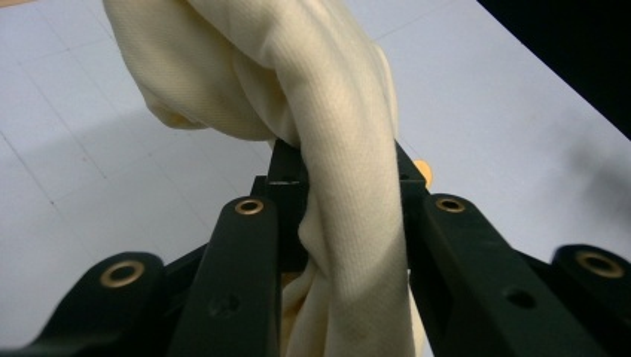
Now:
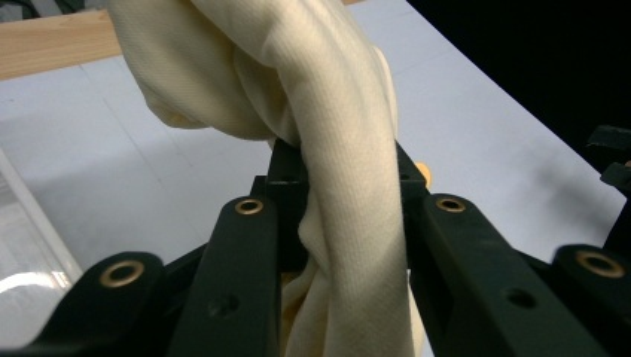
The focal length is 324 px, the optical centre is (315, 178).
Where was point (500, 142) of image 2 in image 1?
[525, 116]
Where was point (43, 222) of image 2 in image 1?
out of view
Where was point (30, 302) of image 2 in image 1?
out of view
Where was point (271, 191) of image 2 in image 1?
on the gripper
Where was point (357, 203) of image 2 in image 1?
moved
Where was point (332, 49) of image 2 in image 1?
moved
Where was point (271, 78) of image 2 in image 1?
moved
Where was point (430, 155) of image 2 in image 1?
[440, 138]
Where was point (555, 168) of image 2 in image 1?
[590, 147]
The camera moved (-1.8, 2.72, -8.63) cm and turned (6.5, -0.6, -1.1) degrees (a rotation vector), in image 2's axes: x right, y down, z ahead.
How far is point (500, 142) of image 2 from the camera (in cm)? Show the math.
Match in image 1: (525, 116)
Lens distortion: small
Corrected for the turn = (525, 116) rotated by (-6.5, 0.6, 1.1) degrees = (528, 157)
Parallax in x = 528 - 500 = 28 px
Pixels from centre = 528 - 315 = 213 px
Depth = (focal length · move right - pixels from centre · move ahead) / parallax = (324 · (-1.8) - 213 · (-8.63)) / 28 = (-583.2 - (-1838.19)) / 28 = 1254.99 / 28 = 44.8 cm
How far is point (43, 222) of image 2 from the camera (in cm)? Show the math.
Match in image 1: out of view, so can't triangulate
Depth by eye ≈ 16.0 cm
